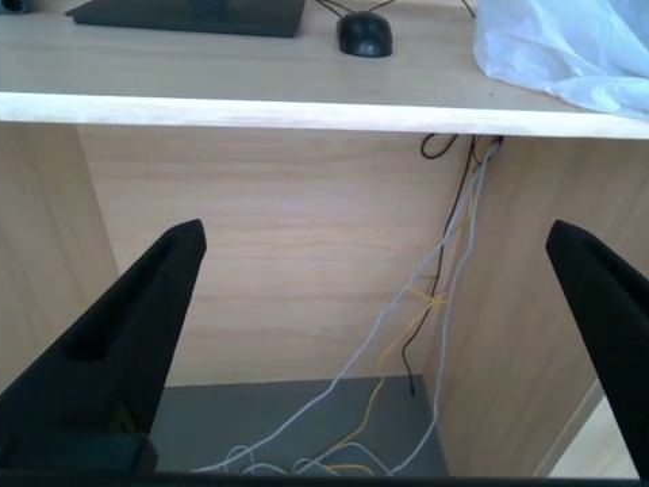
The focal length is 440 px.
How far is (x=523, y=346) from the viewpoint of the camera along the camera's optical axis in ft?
2.330

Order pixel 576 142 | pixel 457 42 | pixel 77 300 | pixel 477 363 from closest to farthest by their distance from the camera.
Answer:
pixel 457 42 < pixel 576 142 < pixel 77 300 < pixel 477 363

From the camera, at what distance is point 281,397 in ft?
3.782

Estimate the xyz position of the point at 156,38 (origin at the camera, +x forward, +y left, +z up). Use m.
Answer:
(0.421, 0.158, 0.191)

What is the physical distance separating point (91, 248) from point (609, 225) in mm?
805

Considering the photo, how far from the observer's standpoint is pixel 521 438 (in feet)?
2.360

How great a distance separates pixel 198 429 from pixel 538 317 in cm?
84.9

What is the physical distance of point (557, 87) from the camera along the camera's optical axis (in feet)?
1.056

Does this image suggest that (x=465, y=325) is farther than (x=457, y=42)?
Yes

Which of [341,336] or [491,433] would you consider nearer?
[491,433]

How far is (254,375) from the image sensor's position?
1.187 meters

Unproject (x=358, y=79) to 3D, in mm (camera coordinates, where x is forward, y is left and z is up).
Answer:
(346, -26, 128)

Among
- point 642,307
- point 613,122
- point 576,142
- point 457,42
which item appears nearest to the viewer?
point 642,307

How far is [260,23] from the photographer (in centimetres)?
45.0

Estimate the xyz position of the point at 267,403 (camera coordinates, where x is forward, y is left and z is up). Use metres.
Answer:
(1.141, 0.151, -0.416)

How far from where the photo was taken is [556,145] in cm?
61.9

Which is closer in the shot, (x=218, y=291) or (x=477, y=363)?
(x=477, y=363)

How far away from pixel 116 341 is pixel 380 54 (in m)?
0.382

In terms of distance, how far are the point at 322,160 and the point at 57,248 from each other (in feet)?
1.473

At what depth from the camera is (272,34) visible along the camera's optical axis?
0.447 meters

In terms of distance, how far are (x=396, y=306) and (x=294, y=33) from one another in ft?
2.385

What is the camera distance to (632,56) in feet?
0.972

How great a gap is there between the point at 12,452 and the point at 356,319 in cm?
103.2
